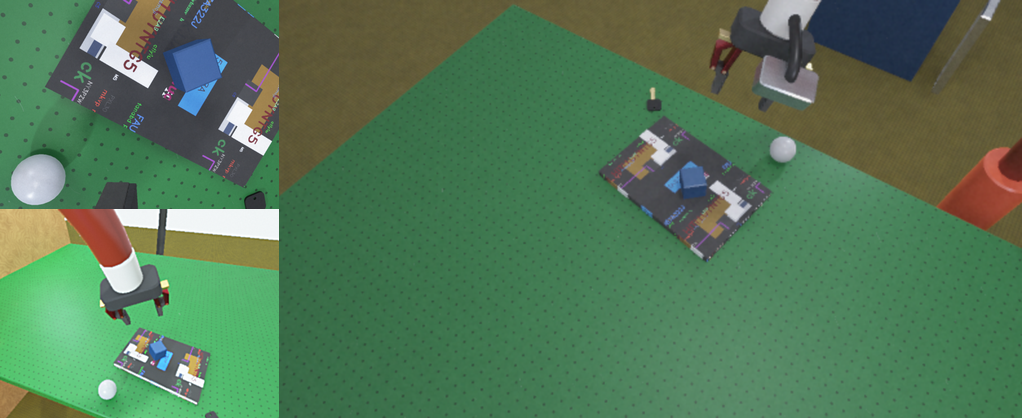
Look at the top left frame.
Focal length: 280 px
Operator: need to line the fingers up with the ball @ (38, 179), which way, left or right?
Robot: Left
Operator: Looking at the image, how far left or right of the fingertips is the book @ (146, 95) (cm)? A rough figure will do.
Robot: Left: 5 cm
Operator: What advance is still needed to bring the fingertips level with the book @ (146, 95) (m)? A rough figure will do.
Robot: ~0.17 m
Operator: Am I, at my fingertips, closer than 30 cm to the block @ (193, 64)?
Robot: Yes
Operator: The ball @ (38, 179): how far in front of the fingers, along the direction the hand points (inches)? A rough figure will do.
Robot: ~4 in
